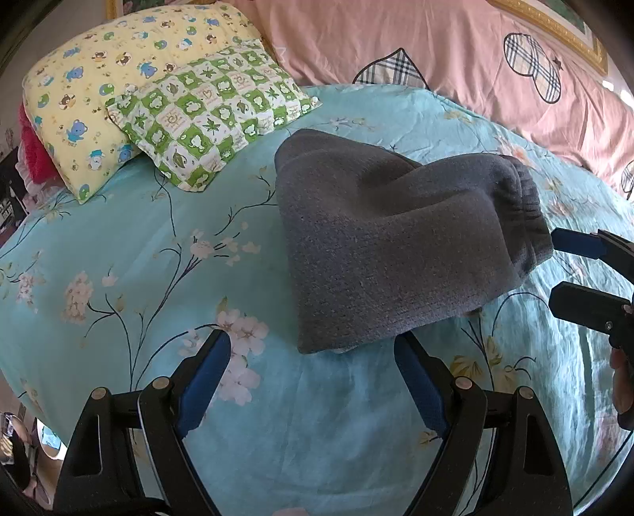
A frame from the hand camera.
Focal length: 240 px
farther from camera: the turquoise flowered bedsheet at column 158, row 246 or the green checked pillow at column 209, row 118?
green checked pillow

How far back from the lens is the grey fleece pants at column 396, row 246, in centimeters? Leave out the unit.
13.1

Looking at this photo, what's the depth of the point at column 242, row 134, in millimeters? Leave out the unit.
361

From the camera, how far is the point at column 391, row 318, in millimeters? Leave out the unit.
121

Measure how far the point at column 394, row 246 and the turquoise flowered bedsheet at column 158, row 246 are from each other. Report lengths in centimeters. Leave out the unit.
24.3

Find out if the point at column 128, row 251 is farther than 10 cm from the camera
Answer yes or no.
yes

